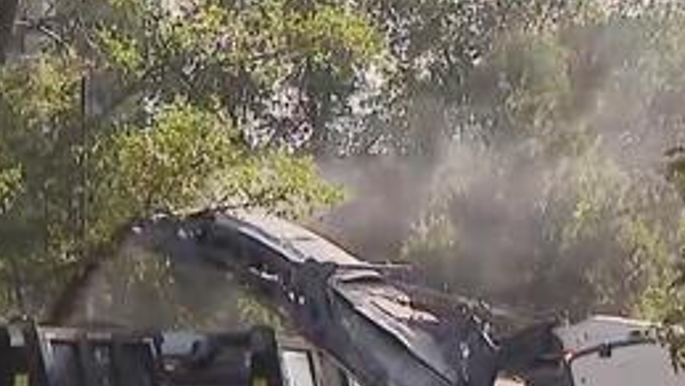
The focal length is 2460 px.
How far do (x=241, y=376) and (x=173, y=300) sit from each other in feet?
21.9

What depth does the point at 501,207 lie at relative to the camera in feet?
182

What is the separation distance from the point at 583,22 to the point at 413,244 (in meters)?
10.3

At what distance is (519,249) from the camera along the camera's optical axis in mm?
54002

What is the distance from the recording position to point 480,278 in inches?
2110

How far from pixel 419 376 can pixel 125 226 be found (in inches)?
190

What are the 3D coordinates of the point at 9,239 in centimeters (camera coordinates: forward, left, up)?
(3974, 542, -75)

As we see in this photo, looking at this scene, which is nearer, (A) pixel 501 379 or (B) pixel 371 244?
(A) pixel 501 379

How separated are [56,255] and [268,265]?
9149 mm

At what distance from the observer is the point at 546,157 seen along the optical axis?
56338 mm

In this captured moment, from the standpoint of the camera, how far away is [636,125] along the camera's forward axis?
59293 millimetres

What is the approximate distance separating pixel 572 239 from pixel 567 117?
5970mm

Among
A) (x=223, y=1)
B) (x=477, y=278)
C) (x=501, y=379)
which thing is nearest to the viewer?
(x=223, y=1)

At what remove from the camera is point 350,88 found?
58.1 m

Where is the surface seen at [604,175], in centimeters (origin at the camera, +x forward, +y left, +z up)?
(5511, -581, 38)

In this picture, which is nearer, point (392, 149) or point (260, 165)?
point (260, 165)

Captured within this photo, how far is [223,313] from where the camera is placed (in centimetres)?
3139

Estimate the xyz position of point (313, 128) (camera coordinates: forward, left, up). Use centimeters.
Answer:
(5958, 71, 157)

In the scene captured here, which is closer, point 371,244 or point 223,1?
point 223,1

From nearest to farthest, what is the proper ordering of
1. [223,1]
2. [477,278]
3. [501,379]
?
[223,1], [501,379], [477,278]

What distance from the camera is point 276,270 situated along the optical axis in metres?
26.9

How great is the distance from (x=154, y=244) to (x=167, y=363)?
222 cm

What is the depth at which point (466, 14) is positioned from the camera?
62.5 meters
